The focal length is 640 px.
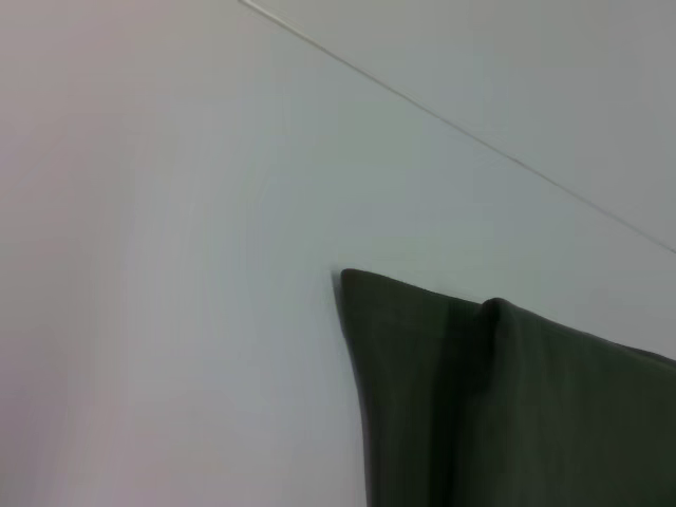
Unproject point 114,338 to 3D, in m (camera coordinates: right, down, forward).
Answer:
(-0.061, 0.023, 0.183)

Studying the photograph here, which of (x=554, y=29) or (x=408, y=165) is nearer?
(x=408, y=165)

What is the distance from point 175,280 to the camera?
205mm

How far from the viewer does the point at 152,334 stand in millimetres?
191

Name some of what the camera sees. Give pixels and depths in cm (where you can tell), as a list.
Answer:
- shirt (507, 413)
- table (160, 318): 19.5 cm

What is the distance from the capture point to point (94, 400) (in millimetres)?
172

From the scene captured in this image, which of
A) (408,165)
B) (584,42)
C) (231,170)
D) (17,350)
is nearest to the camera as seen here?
(17,350)

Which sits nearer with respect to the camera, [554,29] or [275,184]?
[275,184]

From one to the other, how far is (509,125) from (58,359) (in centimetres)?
30.7

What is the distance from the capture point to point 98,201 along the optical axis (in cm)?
20.2

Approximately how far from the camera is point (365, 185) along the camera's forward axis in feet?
0.941

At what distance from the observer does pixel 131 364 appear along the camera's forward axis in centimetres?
18.3

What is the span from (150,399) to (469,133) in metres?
0.247

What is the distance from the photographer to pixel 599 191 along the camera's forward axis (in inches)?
16.31

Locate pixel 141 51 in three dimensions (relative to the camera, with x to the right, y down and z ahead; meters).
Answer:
(-0.073, -0.080, 0.252)

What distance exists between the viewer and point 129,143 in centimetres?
22.2

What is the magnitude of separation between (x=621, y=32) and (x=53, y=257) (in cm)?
59.9

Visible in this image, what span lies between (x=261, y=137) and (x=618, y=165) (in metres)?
0.297
